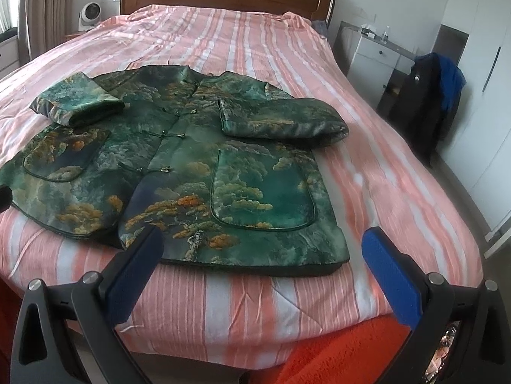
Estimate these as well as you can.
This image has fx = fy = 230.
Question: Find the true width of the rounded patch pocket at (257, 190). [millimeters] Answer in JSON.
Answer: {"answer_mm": 143}

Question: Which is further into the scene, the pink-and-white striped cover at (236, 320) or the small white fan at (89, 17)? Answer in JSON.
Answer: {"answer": "small white fan"}

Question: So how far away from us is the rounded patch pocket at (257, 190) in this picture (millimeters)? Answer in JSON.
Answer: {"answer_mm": 323}

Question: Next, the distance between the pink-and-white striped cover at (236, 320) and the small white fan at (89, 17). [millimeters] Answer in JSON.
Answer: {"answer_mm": 2450}

